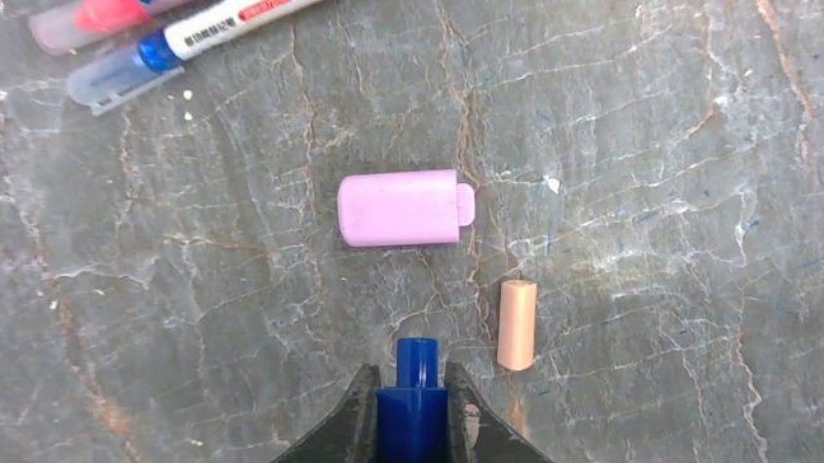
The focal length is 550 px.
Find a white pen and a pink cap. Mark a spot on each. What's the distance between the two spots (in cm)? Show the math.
White pen: at (130, 70), depth: about 18.6 cm
Pink cap: at (403, 209), depth: about 17.7 cm
Offset in the image plane: about 10.6 cm
Depth offset = 18.6 - 17.7 = 0.9 cm
Straight-line distance = sqrt(offset in the image plane^2 + depth offset^2) = sqrt(10.6^2 + 0.9^2) = 10.6 cm
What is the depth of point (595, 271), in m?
0.19
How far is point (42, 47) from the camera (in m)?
0.20
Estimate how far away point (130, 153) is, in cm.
20.1
